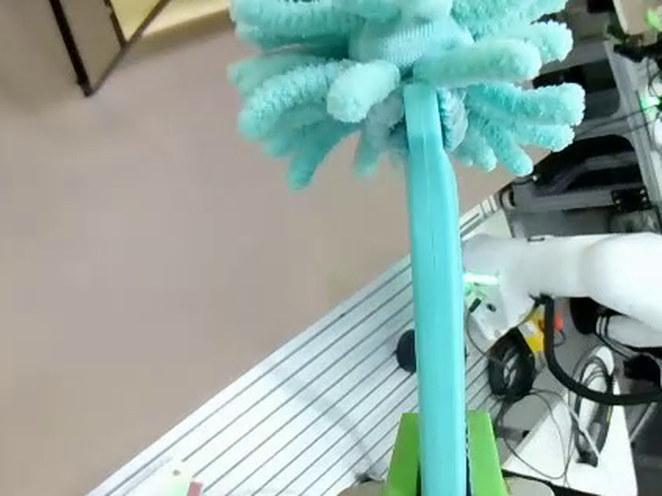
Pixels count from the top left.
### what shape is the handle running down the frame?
Long, straight and narrow

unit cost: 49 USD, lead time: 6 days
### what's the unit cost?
49 USD

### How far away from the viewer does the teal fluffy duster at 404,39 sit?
About 0.114 meters.

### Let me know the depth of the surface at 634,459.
About 2.982 meters.

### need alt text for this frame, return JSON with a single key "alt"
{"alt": "Wrist camera view of a gripper holding a cleaning tool over a slatted white surface, with a robot arm and cables to the right"}

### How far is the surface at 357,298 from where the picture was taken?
About 0.964 meters.

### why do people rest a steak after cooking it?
Resting lets the juices settle back through the meat so less runs out when you cut it.

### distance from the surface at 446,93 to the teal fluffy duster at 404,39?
About 0.015 meters.

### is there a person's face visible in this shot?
No, no face visible

